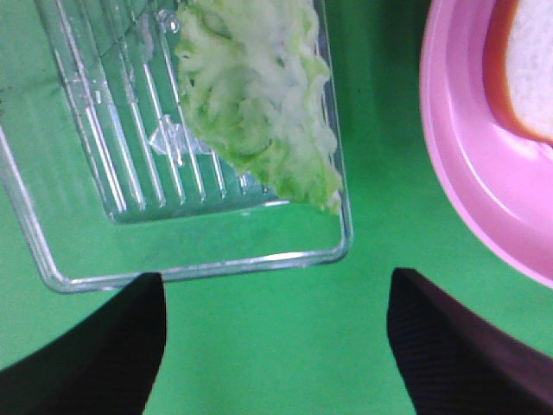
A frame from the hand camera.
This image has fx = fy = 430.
Prompt: If a vertical line through the gripper splits the frame and I delete the piece holding the bread slice at (519, 39), is it the left or right piece that gets deleted?
Response: right

Prompt: Which direction, left or right, must x grow across the image so that the lettuce at (254, 77) gets a larger x than the bread slice at (519, 39)?
Response: left

